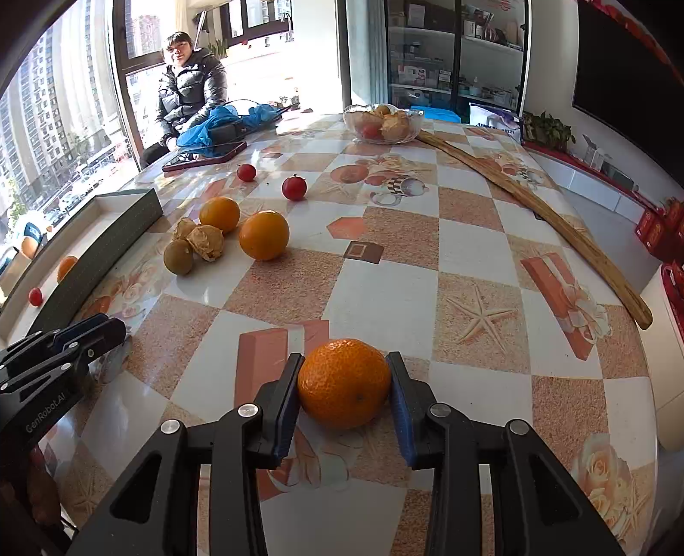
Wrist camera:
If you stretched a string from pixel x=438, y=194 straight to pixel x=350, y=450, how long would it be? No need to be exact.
23 cm

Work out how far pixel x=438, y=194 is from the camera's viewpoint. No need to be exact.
24 cm

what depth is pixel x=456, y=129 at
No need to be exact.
43 cm

